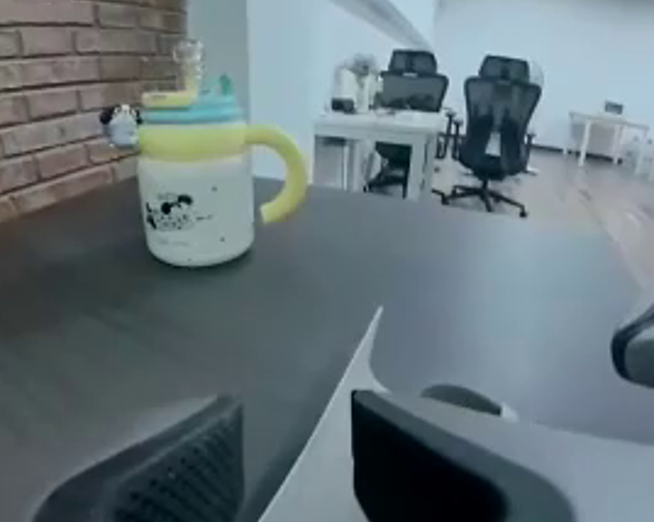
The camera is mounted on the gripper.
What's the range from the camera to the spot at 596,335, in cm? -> 28.4 cm
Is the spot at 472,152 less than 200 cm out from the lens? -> no
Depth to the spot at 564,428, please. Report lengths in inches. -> 8.1 in
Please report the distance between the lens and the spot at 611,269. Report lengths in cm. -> 39.0 cm
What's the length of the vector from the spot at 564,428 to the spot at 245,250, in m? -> 0.315 m
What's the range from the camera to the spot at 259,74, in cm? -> 86.2 cm
